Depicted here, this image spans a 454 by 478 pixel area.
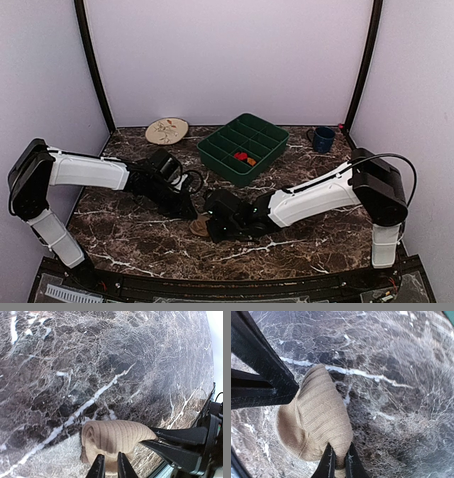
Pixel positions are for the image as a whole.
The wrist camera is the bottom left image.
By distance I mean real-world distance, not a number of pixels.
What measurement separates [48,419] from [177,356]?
0.231 meters

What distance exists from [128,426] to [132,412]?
0.138 ft

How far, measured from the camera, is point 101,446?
103 millimetres

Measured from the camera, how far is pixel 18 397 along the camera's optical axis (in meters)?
0.082

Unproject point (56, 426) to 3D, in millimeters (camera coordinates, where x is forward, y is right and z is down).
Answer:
(105, -50, 30)

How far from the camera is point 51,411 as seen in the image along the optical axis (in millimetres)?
100

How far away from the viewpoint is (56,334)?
0.090 m

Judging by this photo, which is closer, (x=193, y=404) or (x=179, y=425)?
(x=179, y=425)

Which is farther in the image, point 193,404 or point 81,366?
point 193,404

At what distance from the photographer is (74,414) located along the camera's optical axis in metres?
0.113

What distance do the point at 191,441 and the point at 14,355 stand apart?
19.3 centimetres

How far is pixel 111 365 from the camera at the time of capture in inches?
4.90

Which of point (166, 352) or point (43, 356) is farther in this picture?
point (166, 352)

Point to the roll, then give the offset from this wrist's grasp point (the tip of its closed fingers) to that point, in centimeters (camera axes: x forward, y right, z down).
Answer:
(111, 439), offset (1.1, 0.0, -1.3)

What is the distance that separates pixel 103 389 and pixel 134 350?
6.2cm

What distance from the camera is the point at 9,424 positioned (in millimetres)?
80

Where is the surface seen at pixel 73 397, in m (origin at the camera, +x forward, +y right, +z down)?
(0.109, -0.033, 0.002)

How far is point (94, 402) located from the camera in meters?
0.122
